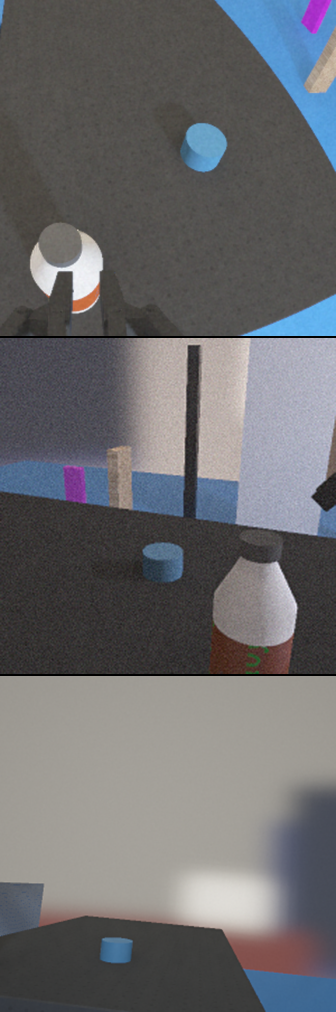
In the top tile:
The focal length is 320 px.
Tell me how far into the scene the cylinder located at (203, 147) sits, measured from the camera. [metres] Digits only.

0.444

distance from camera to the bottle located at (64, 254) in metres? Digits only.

0.197

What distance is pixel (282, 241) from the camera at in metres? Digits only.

0.431

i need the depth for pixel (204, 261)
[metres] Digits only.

0.393

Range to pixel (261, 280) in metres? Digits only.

0.394

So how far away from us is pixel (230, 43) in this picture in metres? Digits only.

0.677

